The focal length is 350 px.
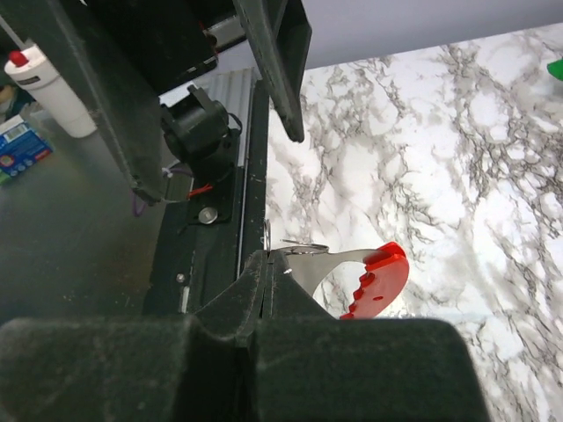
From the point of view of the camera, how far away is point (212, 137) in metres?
0.469

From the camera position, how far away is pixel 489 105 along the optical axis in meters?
0.537

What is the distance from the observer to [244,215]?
0.515 metres

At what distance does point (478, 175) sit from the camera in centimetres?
46.9

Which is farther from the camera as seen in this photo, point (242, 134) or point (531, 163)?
point (242, 134)

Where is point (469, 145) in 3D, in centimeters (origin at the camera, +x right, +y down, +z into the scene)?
(27.1, -9.9, 50.1)

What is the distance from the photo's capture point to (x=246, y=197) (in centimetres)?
53.5

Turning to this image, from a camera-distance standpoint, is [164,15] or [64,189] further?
[64,189]

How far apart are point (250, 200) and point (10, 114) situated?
2.320 m

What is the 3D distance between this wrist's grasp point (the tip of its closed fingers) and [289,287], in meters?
0.049

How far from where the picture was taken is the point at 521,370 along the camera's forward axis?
0.333 m

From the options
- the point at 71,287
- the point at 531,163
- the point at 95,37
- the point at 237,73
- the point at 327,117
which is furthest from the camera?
the point at 237,73

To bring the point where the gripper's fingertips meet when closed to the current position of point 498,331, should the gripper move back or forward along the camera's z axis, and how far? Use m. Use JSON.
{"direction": "forward", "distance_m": 0.207}

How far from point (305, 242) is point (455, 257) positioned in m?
0.184

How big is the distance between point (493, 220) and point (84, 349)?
48.4cm

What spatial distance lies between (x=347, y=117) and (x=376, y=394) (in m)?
0.595

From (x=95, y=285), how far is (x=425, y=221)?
0.465 meters

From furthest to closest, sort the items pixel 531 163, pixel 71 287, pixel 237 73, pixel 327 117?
1. pixel 237 73
2. pixel 327 117
3. pixel 71 287
4. pixel 531 163

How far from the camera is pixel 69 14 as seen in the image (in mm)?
125

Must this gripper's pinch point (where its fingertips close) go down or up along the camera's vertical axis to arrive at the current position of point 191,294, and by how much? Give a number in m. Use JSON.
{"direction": "down", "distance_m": 0.087}

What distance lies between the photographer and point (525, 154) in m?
0.472

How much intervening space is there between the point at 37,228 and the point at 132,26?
1.861 ft

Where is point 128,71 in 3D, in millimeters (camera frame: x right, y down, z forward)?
(-71, -65, 156)

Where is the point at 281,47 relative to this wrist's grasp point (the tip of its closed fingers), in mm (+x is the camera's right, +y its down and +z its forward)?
(5, -92, 2)

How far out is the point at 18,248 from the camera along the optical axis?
22.35 inches

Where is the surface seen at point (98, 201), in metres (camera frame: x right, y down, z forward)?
(-0.319, -0.019, 0.591)

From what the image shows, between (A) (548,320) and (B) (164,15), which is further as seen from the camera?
(A) (548,320)
